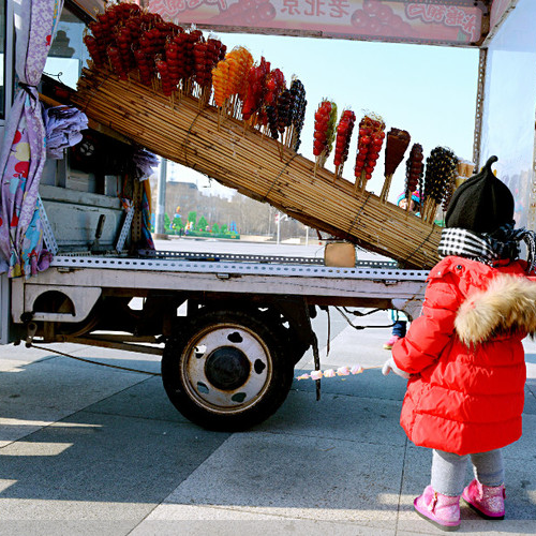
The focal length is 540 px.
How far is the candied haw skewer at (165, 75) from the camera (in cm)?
391.4
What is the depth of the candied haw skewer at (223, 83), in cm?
378.9
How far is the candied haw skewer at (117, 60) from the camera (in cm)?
400.4
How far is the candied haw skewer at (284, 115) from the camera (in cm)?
391.8
